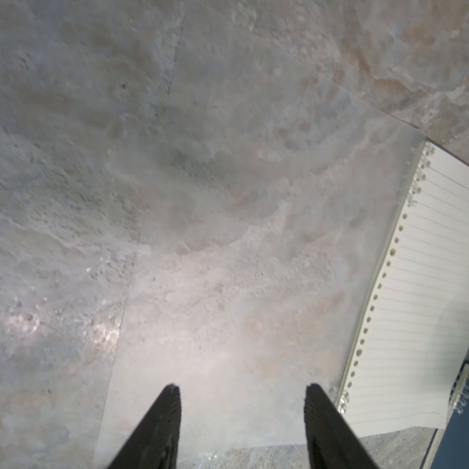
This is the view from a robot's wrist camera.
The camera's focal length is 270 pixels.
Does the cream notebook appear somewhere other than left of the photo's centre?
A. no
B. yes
B.

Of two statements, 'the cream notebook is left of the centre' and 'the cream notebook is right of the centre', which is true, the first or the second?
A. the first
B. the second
B.

